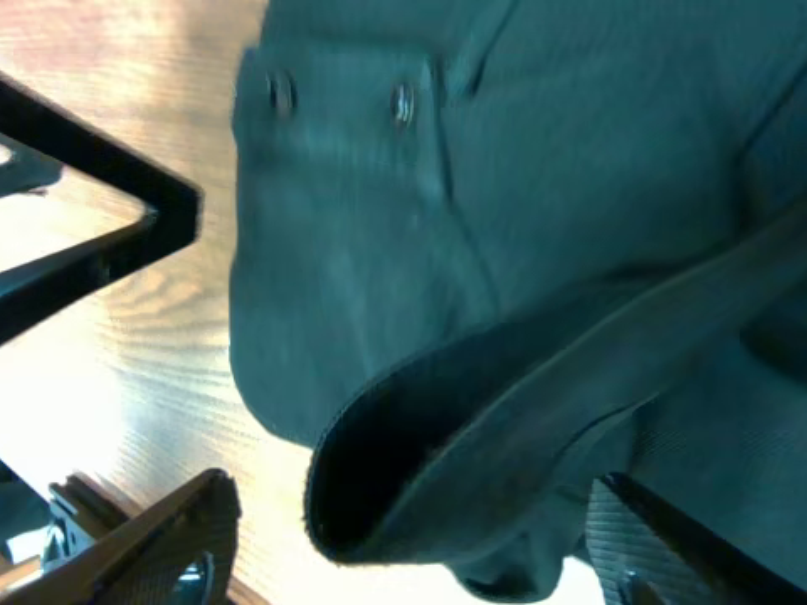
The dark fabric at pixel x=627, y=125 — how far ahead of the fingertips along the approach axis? About 4.6 centimetres along the axis.
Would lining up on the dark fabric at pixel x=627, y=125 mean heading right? yes
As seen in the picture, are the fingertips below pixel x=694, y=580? No.
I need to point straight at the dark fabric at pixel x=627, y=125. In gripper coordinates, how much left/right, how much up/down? Go 4.5 centimetres to the right and 5.7 centimetres up.
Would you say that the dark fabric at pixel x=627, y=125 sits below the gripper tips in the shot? No.
